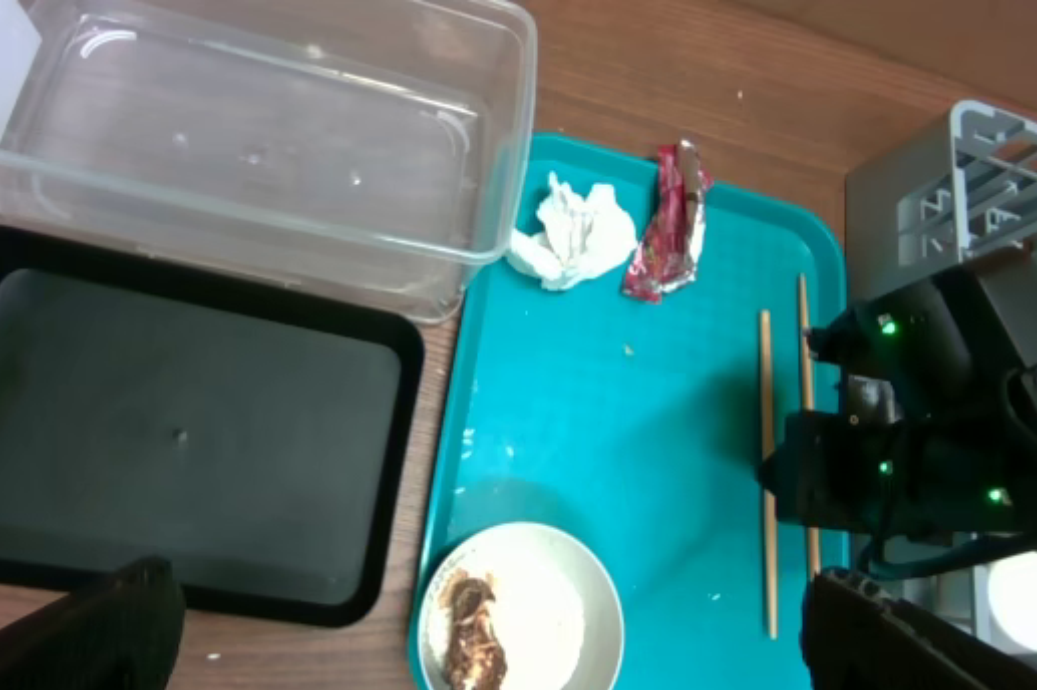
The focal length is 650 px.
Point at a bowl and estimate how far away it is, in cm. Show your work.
Pixel: (518, 544)
Edge pixels: (420, 621), (622, 621)
Span in pixels = 622 − 420 = 202 px
True span ≈ 12.3 cm
Depth = focal length × true span / span in pixels = 650 × 12.3 / 202 = 39.6 cm
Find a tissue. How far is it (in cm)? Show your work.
Pixel: (584, 243)
Edge pixels: (539, 211), (620, 263)
Span in pixels = √((620 − 539)² + (263 − 211)²) = 96 px
True span ≈ 7.1 cm
Depth = focal length × true span / span in pixels = 650 × 7.1 / 96 = 48.1 cm
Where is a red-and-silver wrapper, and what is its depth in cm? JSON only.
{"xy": [660, 271], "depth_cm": 48.4}
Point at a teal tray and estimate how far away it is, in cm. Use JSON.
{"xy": [602, 432], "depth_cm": 45.8}
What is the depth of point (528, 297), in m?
0.472
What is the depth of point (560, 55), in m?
0.544
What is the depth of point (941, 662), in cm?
6.8
